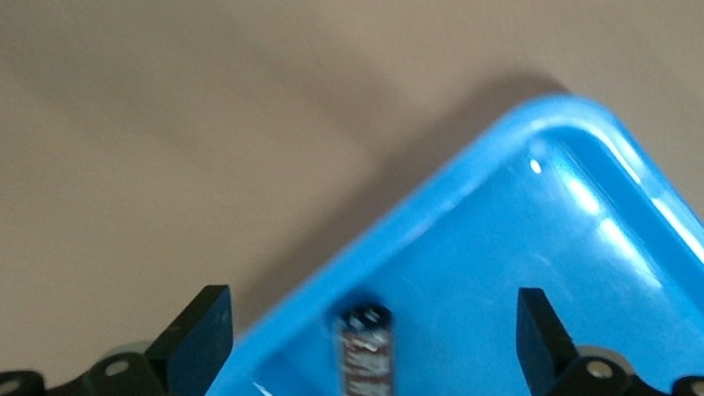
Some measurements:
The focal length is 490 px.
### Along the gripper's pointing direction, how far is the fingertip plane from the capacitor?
6.4 cm

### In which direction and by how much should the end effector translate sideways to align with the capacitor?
Left 0.9 cm

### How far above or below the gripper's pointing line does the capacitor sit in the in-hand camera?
Down 5.3 cm

